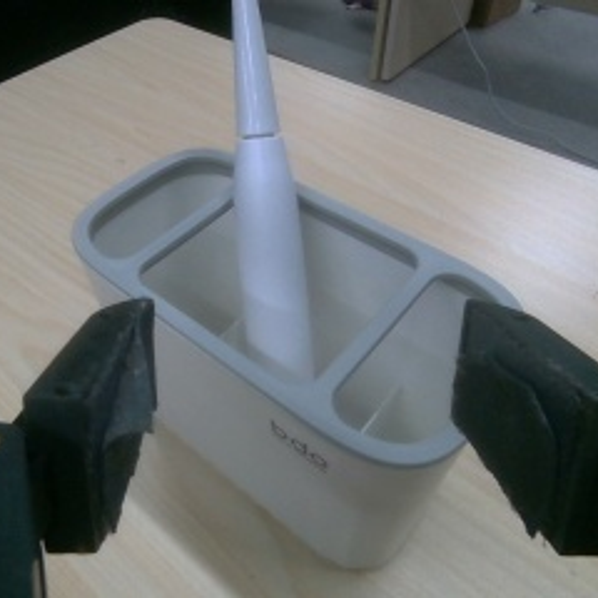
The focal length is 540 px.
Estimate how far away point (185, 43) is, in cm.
53.0
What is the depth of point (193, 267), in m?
0.20
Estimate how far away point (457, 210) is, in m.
0.36
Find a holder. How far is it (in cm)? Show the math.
Pixel: (275, 412)
Opposite edges: (75, 251), (463, 445)
Apparent size = sqrt((463 - 75)^2 + (445 - 251)^2) = 434 px
Physical size: about 13.2 cm
Distance = focal length * physical size / apparent size = 540 * 13.2 / 434 = 16.4 cm
